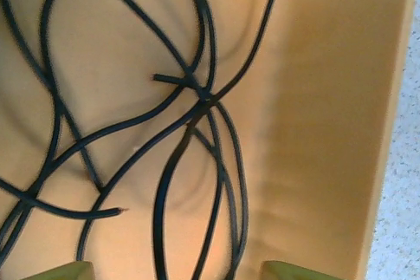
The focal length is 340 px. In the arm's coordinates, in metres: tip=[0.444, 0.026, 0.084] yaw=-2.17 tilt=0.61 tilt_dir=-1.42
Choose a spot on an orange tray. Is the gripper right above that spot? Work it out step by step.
Orange tray: pixel (344, 114)
Spot straight below the gripper: (109, 222)
Error right in the picture: about 0.092 m
Error up in the picture: about 0.047 m
Picture right, in the arm's axes = (cos(yaw), sin(yaw)) = (cos(-2.17), sin(-2.17)) = (-0.564, -0.826)
Picture up, in the arm's axes = (-sin(yaw), cos(yaw)) = (0.826, -0.564)
Move = error right * picture right + error up * picture up = 0.092 * (-0.564, -0.826) + 0.047 * (0.826, -0.564) = (-0.013, -0.102) m
Goal = tip + move = (0.444, 0.026) + (-0.013, -0.102) = (0.431, -0.076) m
Distance to move = sqrt((-0.013)^2 + (-0.102)^2) = 0.103 m
Lined up (within 0.02 m)? 0.103 >= 0.02, so no
